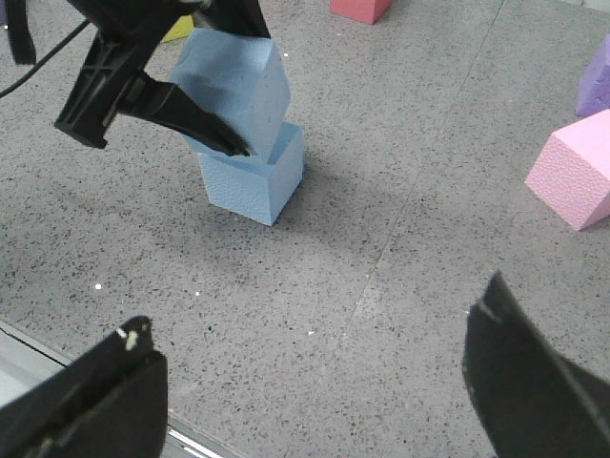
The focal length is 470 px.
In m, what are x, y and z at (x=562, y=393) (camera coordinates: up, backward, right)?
(-0.028, -0.076, 0.042)

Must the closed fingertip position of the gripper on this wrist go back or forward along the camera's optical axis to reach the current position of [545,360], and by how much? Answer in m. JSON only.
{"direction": "back", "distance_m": 0.031}

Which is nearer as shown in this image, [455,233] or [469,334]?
[469,334]

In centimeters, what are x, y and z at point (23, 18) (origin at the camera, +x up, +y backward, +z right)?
(9.5, -22.5, -13.3)

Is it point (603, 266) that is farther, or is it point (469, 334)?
point (603, 266)

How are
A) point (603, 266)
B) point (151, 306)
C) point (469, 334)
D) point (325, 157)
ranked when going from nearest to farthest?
point (469, 334), point (151, 306), point (603, 266), point (325, 157)

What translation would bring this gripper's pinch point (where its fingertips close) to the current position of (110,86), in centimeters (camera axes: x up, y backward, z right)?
(9.8, -12.1, -9.9)

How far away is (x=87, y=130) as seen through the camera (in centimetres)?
23.8

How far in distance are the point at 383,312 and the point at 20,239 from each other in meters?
0.287

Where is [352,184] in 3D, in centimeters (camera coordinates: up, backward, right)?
(2.9, -41.1, 4.4)

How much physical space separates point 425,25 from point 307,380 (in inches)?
17.55

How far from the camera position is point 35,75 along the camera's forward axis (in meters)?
0.500

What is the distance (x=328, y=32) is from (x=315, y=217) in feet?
0.891

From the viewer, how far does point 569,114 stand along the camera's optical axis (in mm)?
467

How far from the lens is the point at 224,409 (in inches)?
11.68

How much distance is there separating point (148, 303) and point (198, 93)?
0.511 feet

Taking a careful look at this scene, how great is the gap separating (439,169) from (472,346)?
331 mm

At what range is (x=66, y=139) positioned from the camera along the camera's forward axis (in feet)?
1.453

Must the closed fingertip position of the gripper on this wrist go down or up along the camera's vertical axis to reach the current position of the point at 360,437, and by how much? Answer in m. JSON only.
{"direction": "down", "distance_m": 0.101}

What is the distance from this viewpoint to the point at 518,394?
0.090m

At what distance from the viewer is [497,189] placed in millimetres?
408

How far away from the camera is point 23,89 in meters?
0.487

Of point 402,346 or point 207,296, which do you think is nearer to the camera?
point 402,346

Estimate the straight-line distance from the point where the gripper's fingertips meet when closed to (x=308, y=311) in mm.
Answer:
224

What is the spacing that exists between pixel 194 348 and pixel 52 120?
11.18 inches

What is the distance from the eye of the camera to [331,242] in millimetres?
374

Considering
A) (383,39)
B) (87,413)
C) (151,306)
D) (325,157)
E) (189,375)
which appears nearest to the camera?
(87,413)
